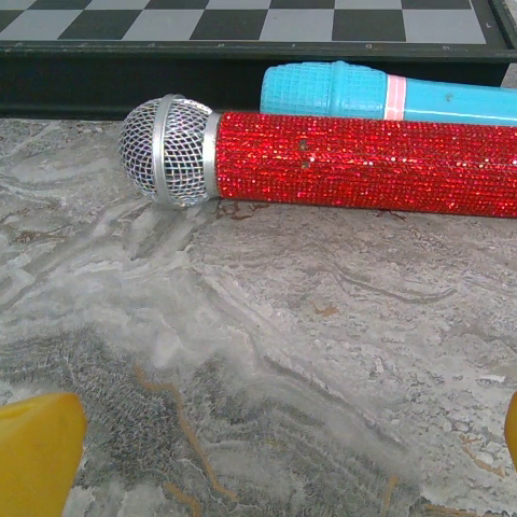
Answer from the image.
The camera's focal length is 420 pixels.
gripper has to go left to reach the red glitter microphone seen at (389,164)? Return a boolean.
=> false
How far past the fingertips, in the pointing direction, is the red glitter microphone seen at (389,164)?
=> 11 centimeters ahead.
